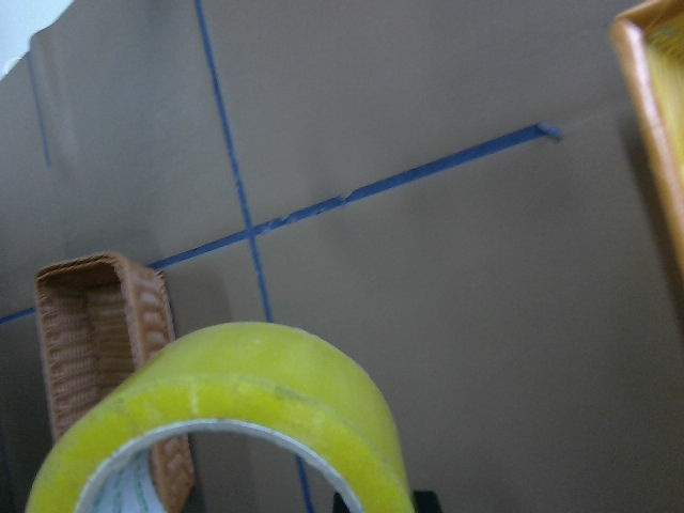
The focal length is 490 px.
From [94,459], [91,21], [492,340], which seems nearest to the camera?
[94,459]

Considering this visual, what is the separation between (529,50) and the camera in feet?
1.168

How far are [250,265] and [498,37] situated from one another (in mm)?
324

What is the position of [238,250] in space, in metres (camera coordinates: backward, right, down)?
(-0.546, -0.115, -0.005)

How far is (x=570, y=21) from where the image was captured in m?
0.339

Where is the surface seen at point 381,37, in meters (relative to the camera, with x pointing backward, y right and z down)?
(-0.425, 0.032, -0.187)

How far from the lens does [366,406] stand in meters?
0.128

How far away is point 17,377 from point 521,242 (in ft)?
3.102

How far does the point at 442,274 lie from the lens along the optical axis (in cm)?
40.6

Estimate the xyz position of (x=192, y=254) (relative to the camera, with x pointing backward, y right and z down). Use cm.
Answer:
(-59.2, -18.0, 0.0)

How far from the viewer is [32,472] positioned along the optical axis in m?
0.902

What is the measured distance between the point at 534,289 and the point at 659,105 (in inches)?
6.01

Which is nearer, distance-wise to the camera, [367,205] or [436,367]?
[436,367]

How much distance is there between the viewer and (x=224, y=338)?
12.9cm

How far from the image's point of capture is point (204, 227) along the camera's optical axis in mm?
576

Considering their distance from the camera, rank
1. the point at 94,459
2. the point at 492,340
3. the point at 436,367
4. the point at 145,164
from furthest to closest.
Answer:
the point at 145,164, the point at 436,367, the point at 492,340, the point at 94,459

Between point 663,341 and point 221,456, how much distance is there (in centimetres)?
47.6

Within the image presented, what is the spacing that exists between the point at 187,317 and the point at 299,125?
28.0 cm

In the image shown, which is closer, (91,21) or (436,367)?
(436,367)

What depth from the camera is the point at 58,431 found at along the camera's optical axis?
69.6 cm

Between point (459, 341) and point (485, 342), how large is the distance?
2.2 cm

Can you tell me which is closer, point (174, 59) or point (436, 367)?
point (436, 367)

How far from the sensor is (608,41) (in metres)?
0.327
